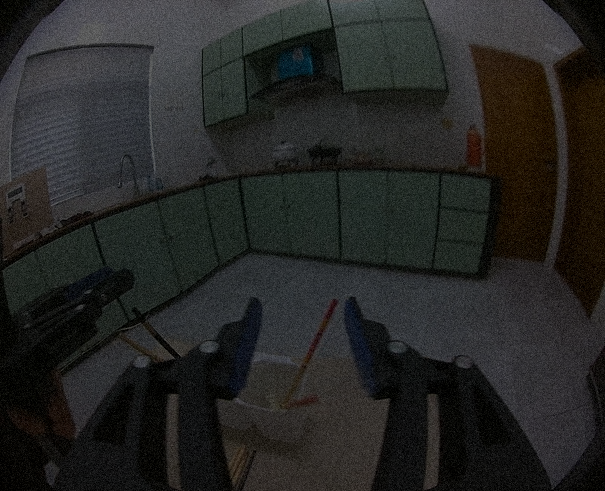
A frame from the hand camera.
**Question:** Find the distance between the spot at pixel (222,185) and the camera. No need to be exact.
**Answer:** 1.8 meters

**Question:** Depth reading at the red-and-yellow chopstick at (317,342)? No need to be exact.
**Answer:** 0.2 meters

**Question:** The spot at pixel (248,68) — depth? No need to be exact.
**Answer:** 1.7 meters

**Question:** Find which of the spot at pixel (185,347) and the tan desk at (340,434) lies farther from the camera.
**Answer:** the spot at pixel (185,347)

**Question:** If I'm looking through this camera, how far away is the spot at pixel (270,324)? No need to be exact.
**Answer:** 1.2 meters

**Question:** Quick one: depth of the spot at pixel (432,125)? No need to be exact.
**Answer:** 1.6 meters

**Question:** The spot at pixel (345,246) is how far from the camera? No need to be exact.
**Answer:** 1.8 meters

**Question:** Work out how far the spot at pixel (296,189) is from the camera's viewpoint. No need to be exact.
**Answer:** 1.8 meters

